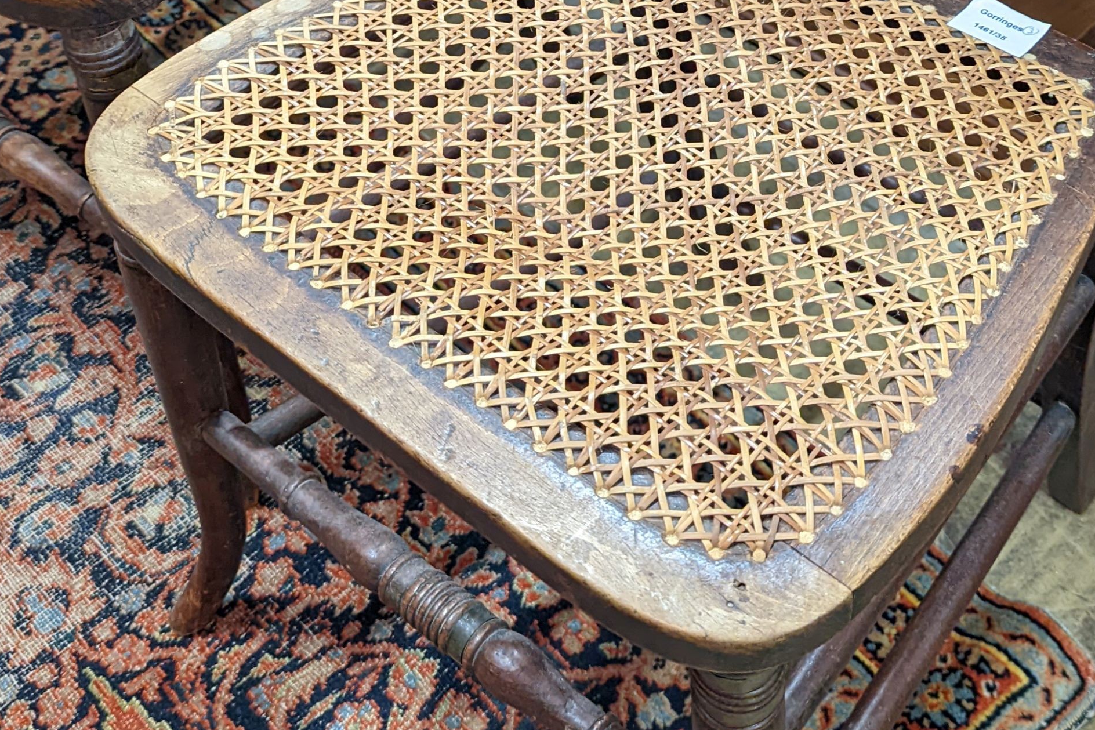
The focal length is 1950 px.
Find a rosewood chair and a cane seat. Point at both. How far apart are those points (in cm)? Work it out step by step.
Rosewood chair: pixel (740, 116), depth ≈ 92.9 cm
Cane seat: pixel (634, 202), depth ≈ 88.6 cm
Difference in the image plane ≈ 6.2 cm
Depth difference = 92.9 − 88.6 = 4.3 cm
Straight-line distance = √(difference in the image plane² + depth difference²) = √(6.2² + 4.3²) = 7.5 cm
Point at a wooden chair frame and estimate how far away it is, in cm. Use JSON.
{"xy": [1087, 227], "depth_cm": 88.8}
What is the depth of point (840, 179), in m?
0.897
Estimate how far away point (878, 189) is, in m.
0.892
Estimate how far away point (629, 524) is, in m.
0.763
